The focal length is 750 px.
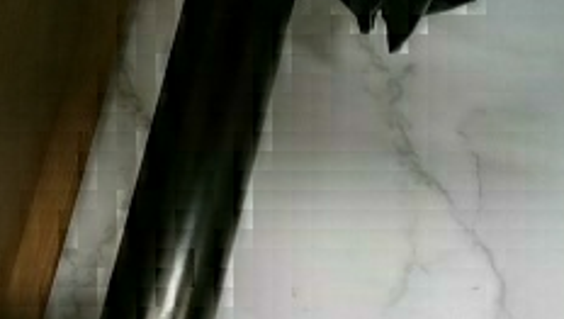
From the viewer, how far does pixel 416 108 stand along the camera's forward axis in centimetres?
22.4

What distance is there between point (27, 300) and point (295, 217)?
79 mm

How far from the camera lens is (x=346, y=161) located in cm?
22.2

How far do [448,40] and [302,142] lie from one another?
0.053m

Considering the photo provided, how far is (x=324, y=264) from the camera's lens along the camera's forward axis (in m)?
0.218

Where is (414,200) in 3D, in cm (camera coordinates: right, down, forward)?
(3.8, 1.2, 22.0)

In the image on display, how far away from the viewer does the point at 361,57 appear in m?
0.226

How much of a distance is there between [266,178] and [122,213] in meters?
0.044

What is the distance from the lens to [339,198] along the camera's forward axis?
0.221 m

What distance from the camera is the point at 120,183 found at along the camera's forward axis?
22.0cm

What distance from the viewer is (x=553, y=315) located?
21.6 centimetres

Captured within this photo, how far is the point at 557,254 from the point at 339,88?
78 millimetres

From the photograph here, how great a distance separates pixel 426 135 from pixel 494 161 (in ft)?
0.068

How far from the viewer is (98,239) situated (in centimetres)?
21.8

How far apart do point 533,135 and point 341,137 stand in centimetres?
5.5

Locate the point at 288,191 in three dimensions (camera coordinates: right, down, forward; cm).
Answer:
(0.2, 0.9, 22.1)

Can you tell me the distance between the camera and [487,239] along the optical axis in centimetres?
21.9

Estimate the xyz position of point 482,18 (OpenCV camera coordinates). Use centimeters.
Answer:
(5.9, -4.2, 22.7)
